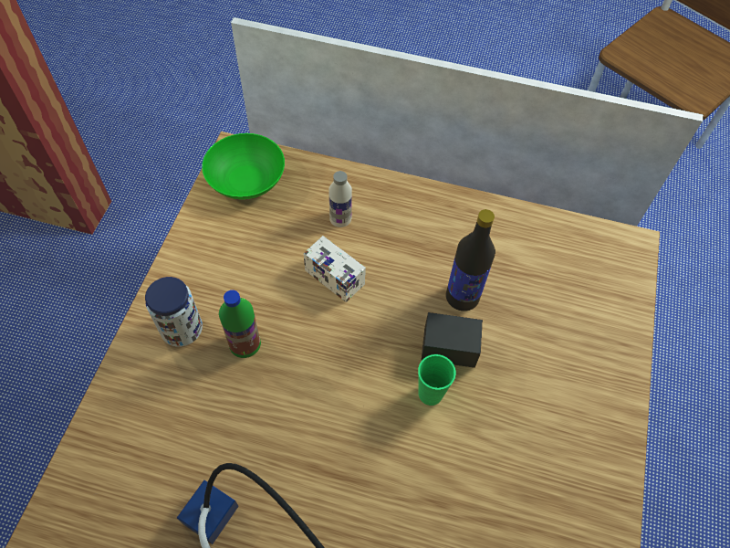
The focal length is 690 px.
Euclidean the bottle near [340, 200]–the bowl near [243, 165] ... 0.32 m
nearest to cam (the bowl near [243, 165]|the spot at pixel [430, 320]) ... The spot at pixel [430, 320]
the box near [334, 268] observed depth ... 1.47 m
the bottle near [340, 200] depth from viewpoint ... 1.53 m
camera depth of the spot at pixel [12, 90] ... 1.95 m
the spot at pixel [150, 287] depth (from camera) ... 1.35 m
